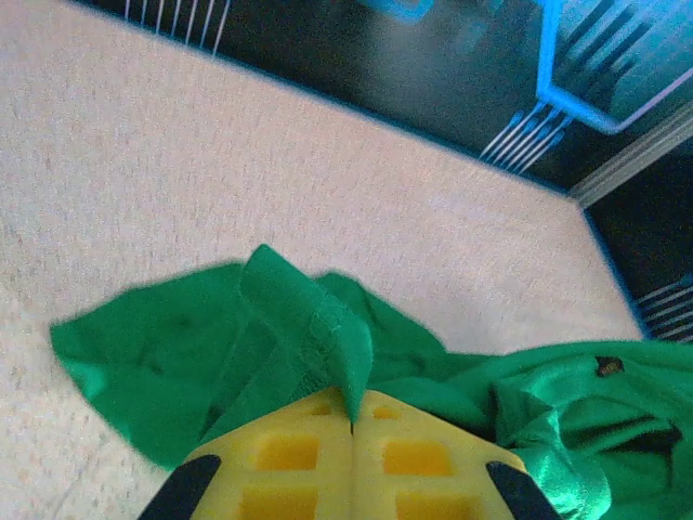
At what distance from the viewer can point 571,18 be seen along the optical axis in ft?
1.952

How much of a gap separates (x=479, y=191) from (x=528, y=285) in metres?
0.180

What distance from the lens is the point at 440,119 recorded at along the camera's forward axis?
720 mm

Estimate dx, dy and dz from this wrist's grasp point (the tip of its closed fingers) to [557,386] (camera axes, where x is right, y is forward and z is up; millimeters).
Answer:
(128, 164, -44)

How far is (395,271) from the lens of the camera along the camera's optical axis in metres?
0.511

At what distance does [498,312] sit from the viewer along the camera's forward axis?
1.855 ft

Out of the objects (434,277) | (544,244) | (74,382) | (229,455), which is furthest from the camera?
(544,244)

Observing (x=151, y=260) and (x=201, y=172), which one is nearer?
(x=151, y=260)

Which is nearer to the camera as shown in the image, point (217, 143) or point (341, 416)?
point (341, 416)

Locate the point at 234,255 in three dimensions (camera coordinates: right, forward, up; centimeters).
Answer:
(-11.0, 41.3, 0.4)

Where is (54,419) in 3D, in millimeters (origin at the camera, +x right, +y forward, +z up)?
(-194, 277, -107)

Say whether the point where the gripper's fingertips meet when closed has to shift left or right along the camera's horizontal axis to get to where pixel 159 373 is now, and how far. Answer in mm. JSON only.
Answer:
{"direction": "left", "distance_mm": 142}

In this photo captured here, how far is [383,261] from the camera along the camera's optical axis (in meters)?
0.509

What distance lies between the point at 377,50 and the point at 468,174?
256 millimetres

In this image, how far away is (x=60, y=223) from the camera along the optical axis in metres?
0.346

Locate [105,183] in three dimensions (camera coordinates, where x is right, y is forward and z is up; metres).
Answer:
(-0.222, 0.386, 0.070)

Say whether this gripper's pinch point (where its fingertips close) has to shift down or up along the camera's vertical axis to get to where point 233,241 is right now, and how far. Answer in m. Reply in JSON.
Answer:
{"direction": "up", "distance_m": 0.053}

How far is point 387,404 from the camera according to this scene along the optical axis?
8.1 centimetres

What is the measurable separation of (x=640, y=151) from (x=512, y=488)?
0.954 m

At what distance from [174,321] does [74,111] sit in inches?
9.63

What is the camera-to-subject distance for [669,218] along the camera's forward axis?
0.764 m

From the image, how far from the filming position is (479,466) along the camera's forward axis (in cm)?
6.1

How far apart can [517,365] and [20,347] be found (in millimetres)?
333

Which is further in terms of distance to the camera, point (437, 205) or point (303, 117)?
point (437, 205)

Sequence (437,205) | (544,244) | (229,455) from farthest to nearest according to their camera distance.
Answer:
(544,244)
(437,205)
(229,455)

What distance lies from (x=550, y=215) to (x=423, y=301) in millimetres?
435

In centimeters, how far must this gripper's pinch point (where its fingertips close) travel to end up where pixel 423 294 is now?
43.0
